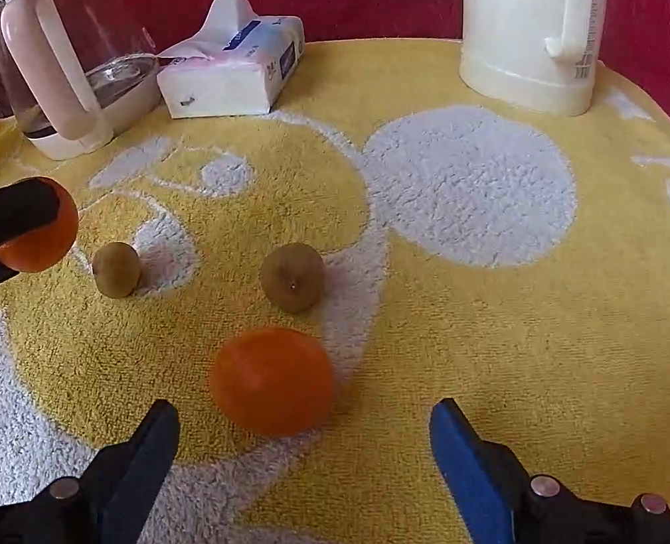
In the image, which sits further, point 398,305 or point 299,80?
point 299,80

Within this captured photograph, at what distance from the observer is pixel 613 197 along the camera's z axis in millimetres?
204

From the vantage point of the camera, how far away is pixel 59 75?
0.210 meters

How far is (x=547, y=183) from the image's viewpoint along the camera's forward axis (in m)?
0.212

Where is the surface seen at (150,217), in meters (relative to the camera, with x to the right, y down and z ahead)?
(-0.104, -0.032, 0.214)

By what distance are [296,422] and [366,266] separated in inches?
3.22

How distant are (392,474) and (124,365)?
12.1 centimetres

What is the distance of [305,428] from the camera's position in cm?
13.0

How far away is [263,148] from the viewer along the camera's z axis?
0.250 metres

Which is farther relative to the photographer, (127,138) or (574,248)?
(127,138)

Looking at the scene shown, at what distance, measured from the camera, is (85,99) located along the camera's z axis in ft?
0.809

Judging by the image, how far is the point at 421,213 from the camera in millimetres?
204

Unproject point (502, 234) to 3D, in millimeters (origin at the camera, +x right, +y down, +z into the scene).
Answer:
(84, -19, 191)

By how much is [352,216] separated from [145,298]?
0.362 feet

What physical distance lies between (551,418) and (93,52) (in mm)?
398

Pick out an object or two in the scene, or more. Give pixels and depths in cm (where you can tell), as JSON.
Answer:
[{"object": "glass kettle", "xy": [66, 64]}, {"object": "tissue pack", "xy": [233, 71], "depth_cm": 26.8}]

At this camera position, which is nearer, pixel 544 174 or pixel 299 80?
pixel 544 174

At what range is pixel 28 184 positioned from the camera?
108mm
